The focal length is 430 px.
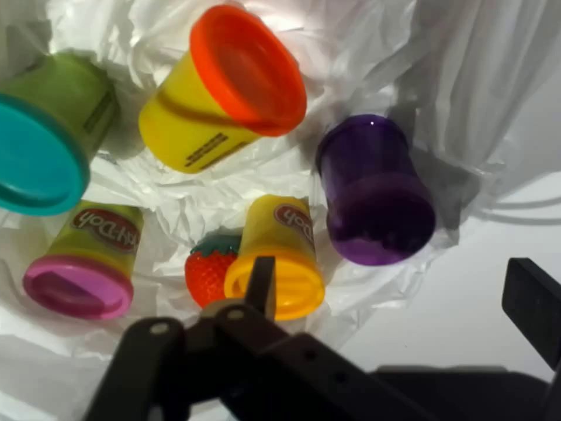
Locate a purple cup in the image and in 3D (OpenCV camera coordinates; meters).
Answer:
[374,187], at (0.036, -0.009, 0.161)

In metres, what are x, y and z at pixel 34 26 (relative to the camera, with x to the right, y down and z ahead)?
(-0.091, -0.068, 0.167)

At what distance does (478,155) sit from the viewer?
7.57 inches

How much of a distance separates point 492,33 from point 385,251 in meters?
0.096

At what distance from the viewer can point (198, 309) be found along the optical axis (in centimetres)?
26.6

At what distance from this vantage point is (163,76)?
7.13 inches

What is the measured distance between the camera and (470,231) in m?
0.262

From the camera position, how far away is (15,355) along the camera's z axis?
214mm

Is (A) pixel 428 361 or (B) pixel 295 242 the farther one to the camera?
(A) pixel 428 361

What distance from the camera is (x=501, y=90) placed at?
179mm

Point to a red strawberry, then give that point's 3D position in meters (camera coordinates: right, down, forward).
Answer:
(207, 278), at (-0.038, 0.036, 0.232)

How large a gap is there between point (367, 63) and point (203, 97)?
68 mm

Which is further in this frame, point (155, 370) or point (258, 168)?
point (258, 168)

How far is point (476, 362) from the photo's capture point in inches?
15.36

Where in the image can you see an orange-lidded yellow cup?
(192, 117)

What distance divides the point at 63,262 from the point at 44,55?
0.300 feet

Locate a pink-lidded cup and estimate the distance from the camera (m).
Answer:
(79, 286), 0.219 m

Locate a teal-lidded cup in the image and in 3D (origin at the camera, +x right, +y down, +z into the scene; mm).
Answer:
(17, 155), at (-93, -19, 160)

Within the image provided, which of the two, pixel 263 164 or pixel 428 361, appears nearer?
pixel 263 164

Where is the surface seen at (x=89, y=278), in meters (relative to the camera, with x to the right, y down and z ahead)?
(-0.091, 0.033, 0.214)

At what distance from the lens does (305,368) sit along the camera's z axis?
8.7 centimetres

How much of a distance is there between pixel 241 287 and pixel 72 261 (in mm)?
79
